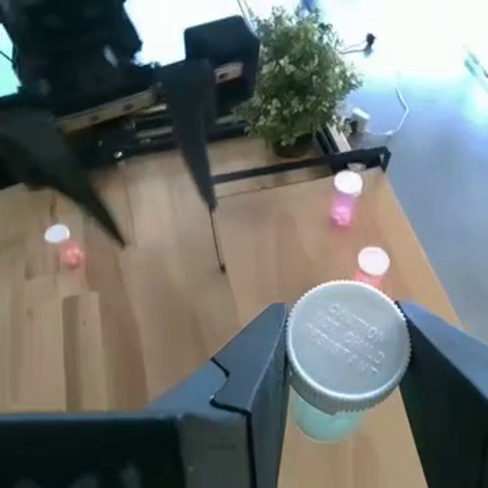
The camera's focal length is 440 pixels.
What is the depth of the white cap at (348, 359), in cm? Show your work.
True size ≈ 2.7 cm
Endpoints: (341, 280), (354, 410)
Apparent size = √((354 − 341)² + (410 − 280)²) = 131 px
Distance = focal length × true size ÷ apparent size = 440 × 2.7 ÷ 131 = 9.1 cm
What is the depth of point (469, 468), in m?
0.067
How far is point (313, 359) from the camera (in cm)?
8.6
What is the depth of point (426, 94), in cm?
212.3
